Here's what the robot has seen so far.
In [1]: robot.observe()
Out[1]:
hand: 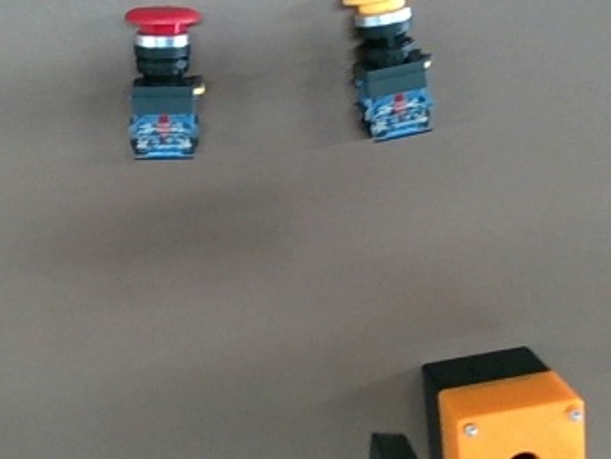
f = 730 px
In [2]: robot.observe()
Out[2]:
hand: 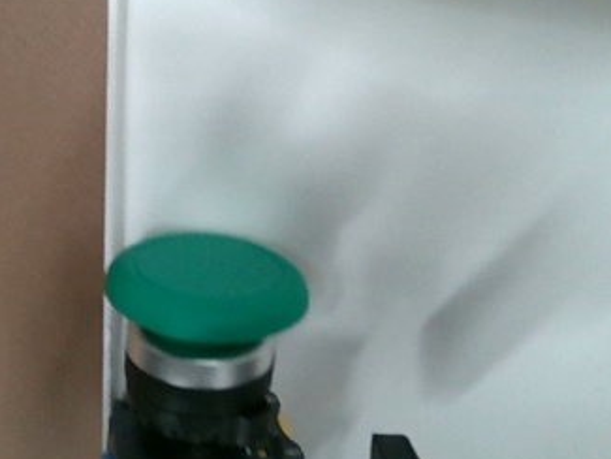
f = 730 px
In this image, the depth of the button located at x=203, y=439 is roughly 6 in.
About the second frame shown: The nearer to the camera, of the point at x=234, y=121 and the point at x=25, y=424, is the point at x=234, y=121.
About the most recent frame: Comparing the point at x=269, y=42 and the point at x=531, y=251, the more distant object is the point at x=531, y=251.
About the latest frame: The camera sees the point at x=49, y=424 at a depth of 10 in.
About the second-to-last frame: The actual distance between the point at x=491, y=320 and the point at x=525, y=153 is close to 4 in.
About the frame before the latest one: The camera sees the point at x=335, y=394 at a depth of 19 in.
